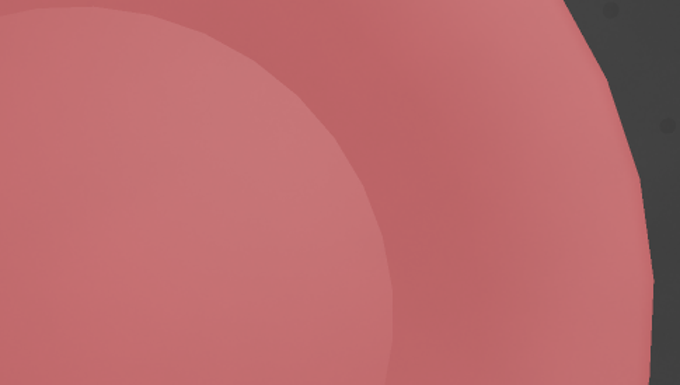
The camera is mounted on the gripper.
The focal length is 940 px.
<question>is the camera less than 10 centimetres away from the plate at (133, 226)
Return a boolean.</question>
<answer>false</answer>
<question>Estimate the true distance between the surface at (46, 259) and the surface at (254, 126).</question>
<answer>57 millimetres</answer>
